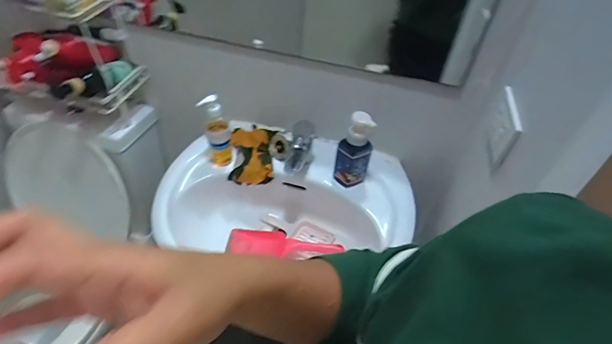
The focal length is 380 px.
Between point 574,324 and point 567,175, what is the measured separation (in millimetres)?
345

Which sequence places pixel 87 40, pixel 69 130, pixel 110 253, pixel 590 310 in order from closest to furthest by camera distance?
pixel 590 310, pixel 110 253, pixel 87 40, pixel 69 130

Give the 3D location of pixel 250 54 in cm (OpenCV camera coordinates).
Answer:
(-13.8, -29.4, 94.5)

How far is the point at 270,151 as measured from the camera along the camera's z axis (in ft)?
3.028

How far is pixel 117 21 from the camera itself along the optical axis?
2.778 ft

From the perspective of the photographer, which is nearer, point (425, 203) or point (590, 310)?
point (590, 310)

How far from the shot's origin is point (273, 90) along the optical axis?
40.09 inches

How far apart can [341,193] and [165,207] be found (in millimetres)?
381

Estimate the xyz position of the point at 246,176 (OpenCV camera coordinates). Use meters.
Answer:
(-0.140, 0.011, 0.889)

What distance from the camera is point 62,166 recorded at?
0.963 meters

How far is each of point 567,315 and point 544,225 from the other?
0.143 ft

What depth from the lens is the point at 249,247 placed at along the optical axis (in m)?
0.881

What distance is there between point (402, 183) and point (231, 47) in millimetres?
540

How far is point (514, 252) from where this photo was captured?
0.179 meters

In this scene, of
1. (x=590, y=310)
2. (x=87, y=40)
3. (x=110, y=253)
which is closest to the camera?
(x=590, y=310)

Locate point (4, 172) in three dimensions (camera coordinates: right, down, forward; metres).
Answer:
(-0.797, 0.002, 0.999)

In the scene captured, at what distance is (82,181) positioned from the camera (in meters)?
0.973

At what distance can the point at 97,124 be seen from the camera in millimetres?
933

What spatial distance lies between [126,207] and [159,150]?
0.649 feet

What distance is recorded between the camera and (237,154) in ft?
2.973

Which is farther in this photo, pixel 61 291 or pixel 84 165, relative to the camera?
pixel 84 165

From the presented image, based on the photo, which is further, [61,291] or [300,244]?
[300,244]

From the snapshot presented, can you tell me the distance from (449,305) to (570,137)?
291 mm
